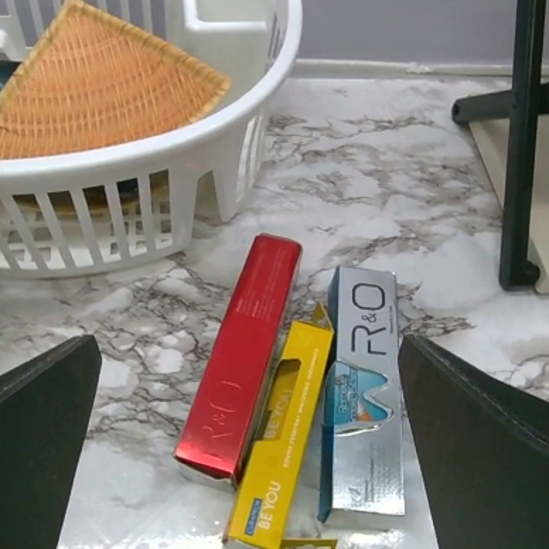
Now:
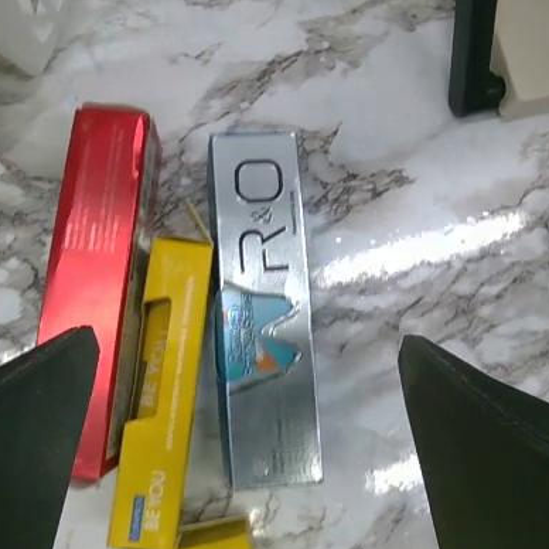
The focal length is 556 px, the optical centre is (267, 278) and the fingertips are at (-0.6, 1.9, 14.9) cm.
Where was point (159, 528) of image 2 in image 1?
[269, 528]
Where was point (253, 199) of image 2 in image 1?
[364, 307]
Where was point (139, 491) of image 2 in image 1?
[258, 495]
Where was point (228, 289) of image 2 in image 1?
[341, 361]
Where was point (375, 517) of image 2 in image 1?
out of view
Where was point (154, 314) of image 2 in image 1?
[280, 380]
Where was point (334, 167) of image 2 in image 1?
[416, 309]
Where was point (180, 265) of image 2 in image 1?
[309, 340]
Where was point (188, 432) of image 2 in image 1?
[301, 458]
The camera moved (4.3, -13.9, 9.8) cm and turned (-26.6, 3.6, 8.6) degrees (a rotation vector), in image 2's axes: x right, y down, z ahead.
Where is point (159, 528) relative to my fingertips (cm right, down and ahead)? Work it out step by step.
Match in image 1: (269, 528)
Lens distortion: small
With the camera's turn undone = (269, 528) rotated by (26.6, -3.6, -8.6) degrees = (250, 255)
Disparity in y = 255 − 528 = -273 px
Pixels from centre = 255 − 278 = -23 px
Depth = (focal length × move down − pixels from centre × move ahead) / disparity = (556 × (-13.9) − (-23) × 9.8) / (-273) = (-7728.4 − (-225.4)) / (-273) = -7503 / (-273) = 27.5 cm
Right of the camera = (x − centre x) × depth / focal length = (159 − 267) × 27.5 / 556 = -5.3 cm
Down from the camera = (y − centre y) × depth / focal length = (528 − 278) × 27.5 / 556 = 12.4 cm
Offset = (right, down, depth) − fingertips = (-5.3, 12.4, 27.5) − (-0.6, 1.9, 14.9) = (-4.7, 10.5, 12.6) cm
Between the fingers? no
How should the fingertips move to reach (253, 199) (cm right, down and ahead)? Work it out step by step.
Match in image 1: (364, 307)
Lens distortion: small
With the camera's turn undone = (364, 307) rotated by (26.6, -3.6, -8.6) degrees = (318, 23)
Disparity in y = 23 − 199 = -176 px
Pixels from centre = 23 − 278 = -255 px
Depth = (focal length × move down − pixels from centre × move ahead) / disparity = (556 × (-13.9) − (-255) × 9.8) / (-176) = (-7728.4 − (-2499)) / (-176) = -5229.4 / (-176) = 29.7 cm
Right of the camera = (x − centre x) × depth / focal length = (253 − 267) × 29.7 / 556 = -0.7 cm
Down from the camera = (y − centre y) × depth / focal length = (199 − 278) × 29.7 / 556 = -4.2 cm
Offset = (right, down, depth) − fingertips = (-0.7, -4.2, 29.7) − (-0.6, 1.9, 14.9) = (-0.1, -6.1, 14.8) cm
Between the fingers? no
